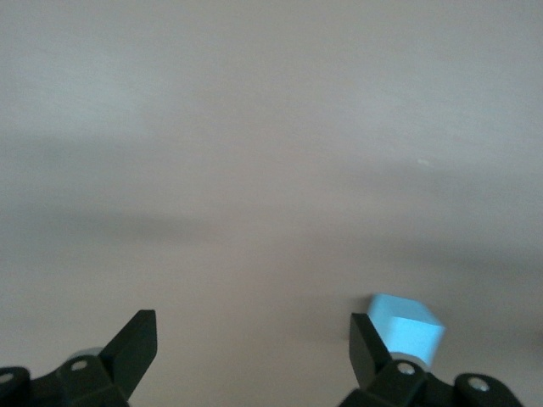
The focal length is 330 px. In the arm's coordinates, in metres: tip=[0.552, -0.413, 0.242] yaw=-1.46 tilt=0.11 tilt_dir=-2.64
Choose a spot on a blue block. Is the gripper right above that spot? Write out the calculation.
Blue block: pixel (408, 328)
Spot straight below the gripper: (257, 221)
Gap right in the picture ≈ 0.162 m
Gap up in the picture ≈ -0.110 m
Picture right, in the arm's axes = (cos(yaw), sin(yaw)) = (cos(-1.46), sin(-1.46)) = (0.111, -0.994)
Picture up, in the arm's axes = (-sin(yaw), cos(yaw)) = (0.994, 0.111)
Move = gap right * picture right + gap up * picture up = 0.162 * (0.111, -0.994) + (-0.110) * (0.994, 0.111) = (-0.091, -0.173) m
Target = tip + move = (0.552, -0.413) + (-0.091, -0.173) = (0.461, -0.586) m
Distance to move = sqrt((-0.091)^2 + (-0.173)^2) = 0.195 m
Lined up (within 0.02 m)? 0.195 >= 0.02, so no
